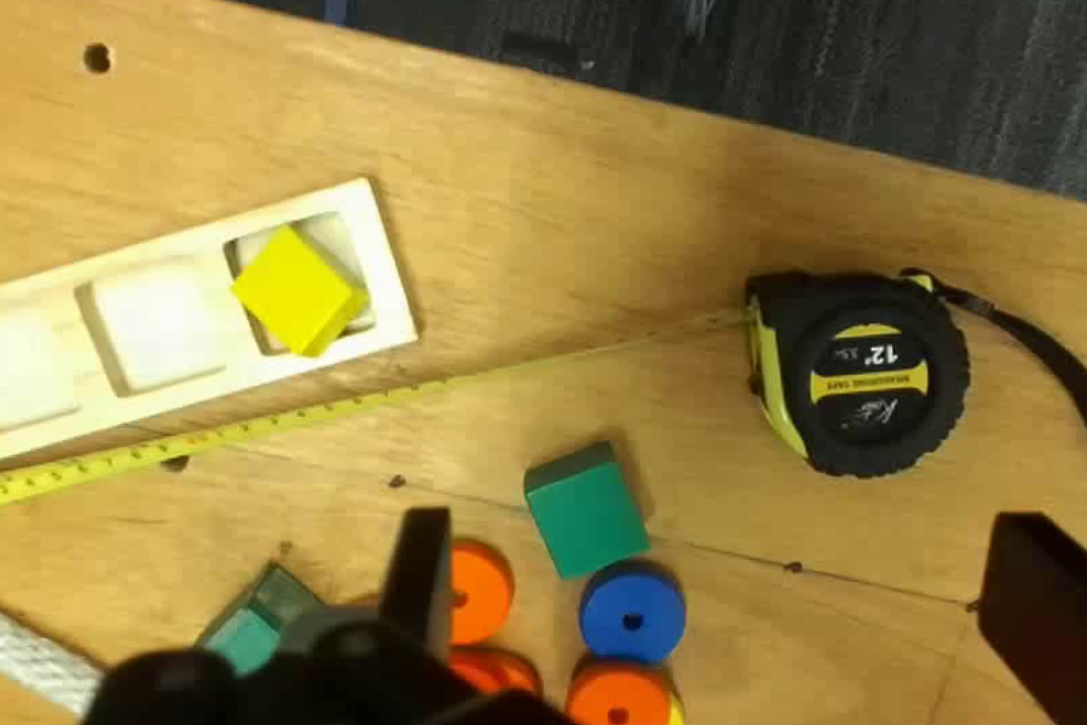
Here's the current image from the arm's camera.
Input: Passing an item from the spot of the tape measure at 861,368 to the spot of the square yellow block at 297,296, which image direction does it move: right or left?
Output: left
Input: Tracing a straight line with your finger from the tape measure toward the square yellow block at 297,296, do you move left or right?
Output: left
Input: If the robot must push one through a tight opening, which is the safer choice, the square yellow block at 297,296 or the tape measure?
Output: the square yellow block
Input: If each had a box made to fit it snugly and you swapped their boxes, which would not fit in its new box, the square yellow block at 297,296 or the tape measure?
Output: the tape measure
